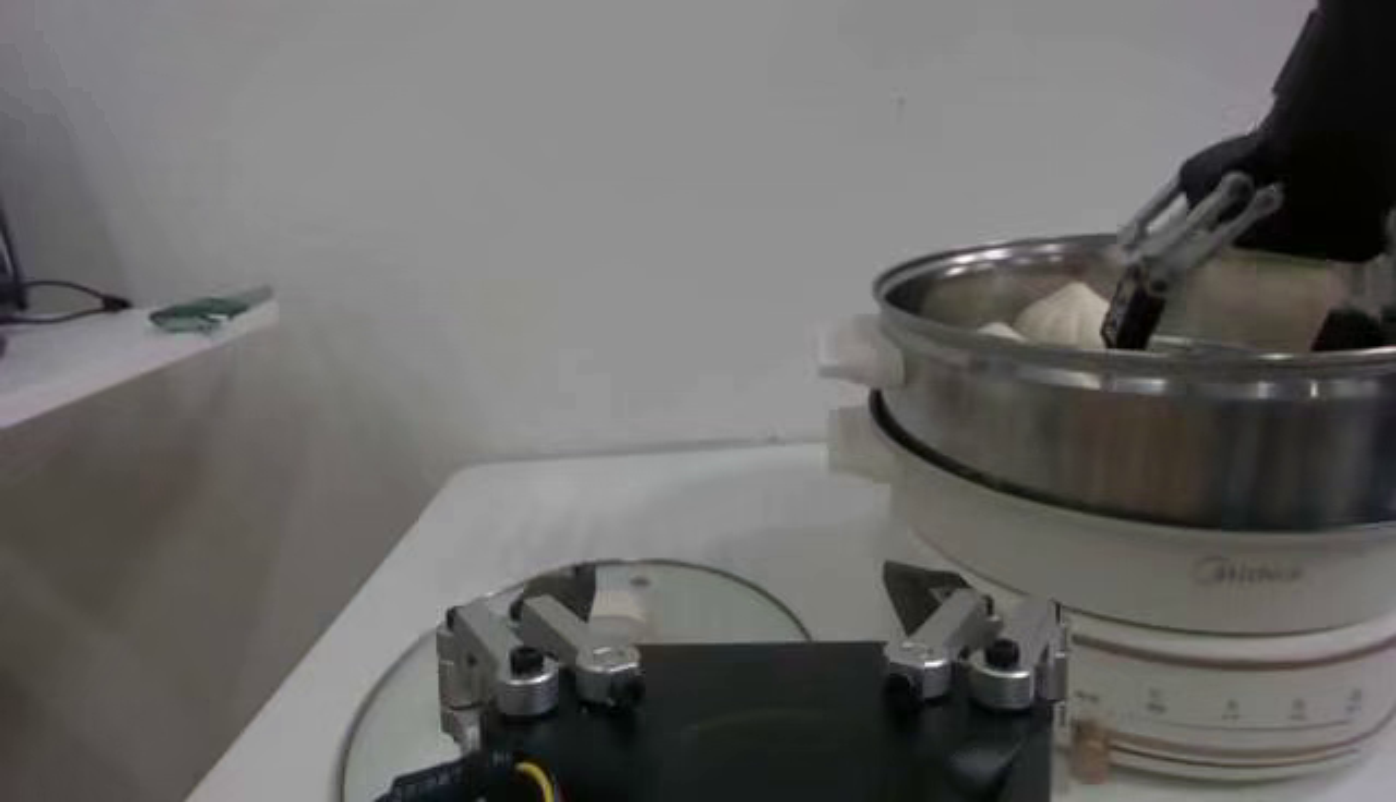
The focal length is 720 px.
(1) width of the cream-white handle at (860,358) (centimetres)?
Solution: 4.4 cm
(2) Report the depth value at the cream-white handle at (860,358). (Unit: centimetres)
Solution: 39.1 cm
